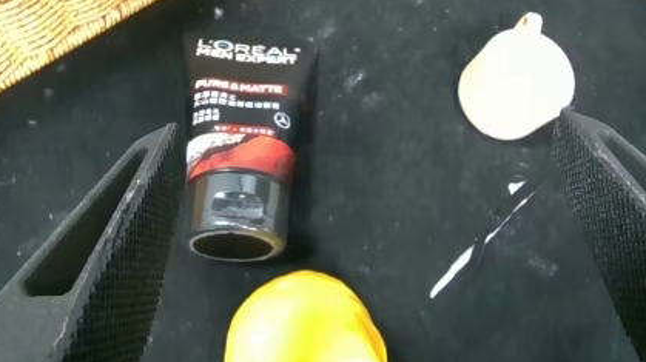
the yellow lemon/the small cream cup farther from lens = The small cream cup.
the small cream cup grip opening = 64 millimetres.
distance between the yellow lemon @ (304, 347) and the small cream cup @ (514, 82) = 180 millimetres.
